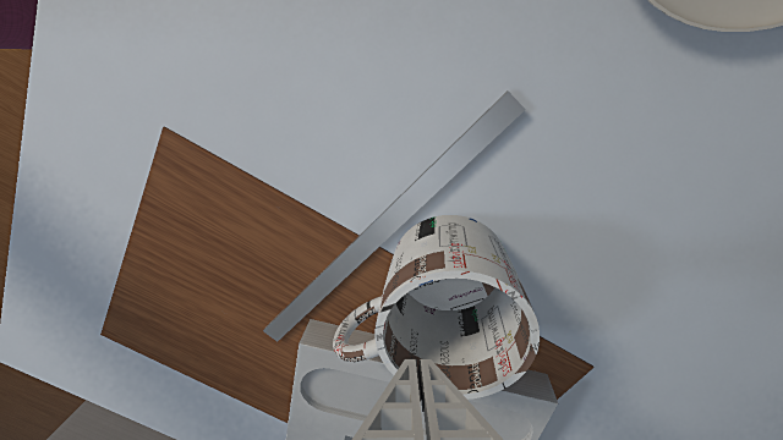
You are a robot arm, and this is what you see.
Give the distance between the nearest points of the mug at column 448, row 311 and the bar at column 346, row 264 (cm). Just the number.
0.7
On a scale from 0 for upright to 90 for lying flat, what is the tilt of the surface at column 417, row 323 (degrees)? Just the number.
3
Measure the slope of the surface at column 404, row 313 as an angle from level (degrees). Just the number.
87
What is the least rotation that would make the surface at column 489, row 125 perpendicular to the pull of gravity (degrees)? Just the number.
0
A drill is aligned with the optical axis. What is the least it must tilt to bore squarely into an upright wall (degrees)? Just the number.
66
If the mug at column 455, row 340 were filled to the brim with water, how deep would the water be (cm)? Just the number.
7.4
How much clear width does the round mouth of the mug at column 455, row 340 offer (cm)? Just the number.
7.8
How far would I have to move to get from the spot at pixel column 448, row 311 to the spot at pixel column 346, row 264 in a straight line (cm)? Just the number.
8.4
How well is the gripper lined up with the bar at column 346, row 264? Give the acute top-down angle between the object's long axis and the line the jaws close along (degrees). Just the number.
47
